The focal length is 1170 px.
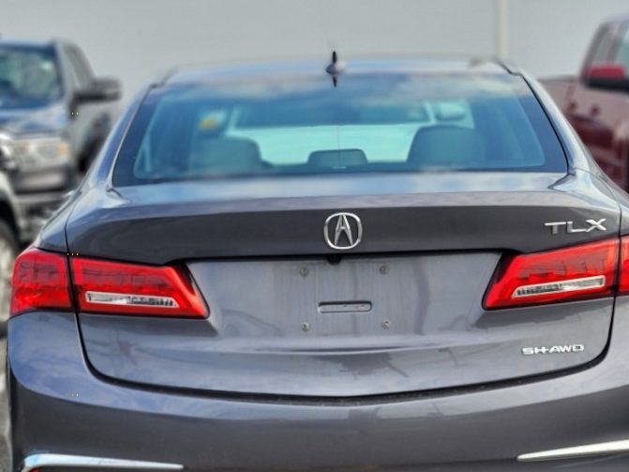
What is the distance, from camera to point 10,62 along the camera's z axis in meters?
10.5

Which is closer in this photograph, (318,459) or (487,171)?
(318,459)

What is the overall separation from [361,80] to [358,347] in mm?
1506

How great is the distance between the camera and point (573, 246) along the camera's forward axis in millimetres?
2842

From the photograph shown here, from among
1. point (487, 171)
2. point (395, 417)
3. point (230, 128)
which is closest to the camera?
point (395, 417)

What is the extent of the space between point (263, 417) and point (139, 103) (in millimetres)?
1544

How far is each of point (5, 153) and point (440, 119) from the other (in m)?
3.40

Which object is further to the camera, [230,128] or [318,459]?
[230,128]

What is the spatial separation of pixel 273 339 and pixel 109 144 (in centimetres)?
114

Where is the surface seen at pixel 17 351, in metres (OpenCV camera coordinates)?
(-0.74, 0.29, 2.92)

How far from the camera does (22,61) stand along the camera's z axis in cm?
1061

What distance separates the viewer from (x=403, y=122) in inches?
149

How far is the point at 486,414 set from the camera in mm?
2695

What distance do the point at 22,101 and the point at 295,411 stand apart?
25.7 feet

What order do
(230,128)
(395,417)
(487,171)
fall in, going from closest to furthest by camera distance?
1. (395,417)
2. (487,171)
3. (230,128)

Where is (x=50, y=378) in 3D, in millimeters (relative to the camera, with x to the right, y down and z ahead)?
(-642, 346, 2845)

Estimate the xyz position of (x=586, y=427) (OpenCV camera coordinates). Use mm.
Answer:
(642, 452, 2748)

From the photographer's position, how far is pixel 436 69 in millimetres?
4130

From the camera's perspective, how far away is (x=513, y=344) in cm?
276

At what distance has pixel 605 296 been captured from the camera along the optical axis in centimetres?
286

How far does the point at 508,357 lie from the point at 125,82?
1900cm

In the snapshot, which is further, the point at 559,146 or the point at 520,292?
the point at 559,146

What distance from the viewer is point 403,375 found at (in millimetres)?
2719
